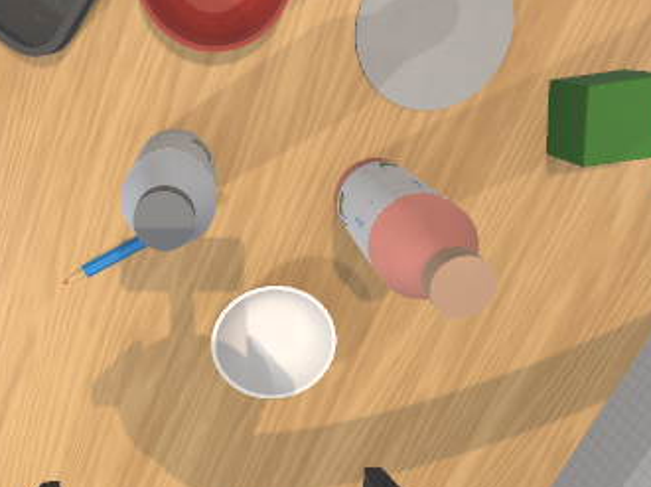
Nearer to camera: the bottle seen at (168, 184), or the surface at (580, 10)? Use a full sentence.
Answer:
Comparing the bottle seen at (168, 184) and the surface at (580, 10), the smaller distance from the camera belongs to the bottle seen at (168, 184).
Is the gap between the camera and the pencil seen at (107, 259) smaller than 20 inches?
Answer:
Yep
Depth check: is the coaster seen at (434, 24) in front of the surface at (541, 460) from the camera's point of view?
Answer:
Yep
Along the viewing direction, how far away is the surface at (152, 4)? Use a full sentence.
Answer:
In this image, the depth of the surface at (152, 4) is roughly 15 inches.
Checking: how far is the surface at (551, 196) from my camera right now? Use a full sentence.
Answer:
In camera coordinates, the surface at (551, 196) has a depth of 19 inches.
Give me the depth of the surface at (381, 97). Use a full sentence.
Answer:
The range from the camera to the surface at (381, 97) is 18 inches.
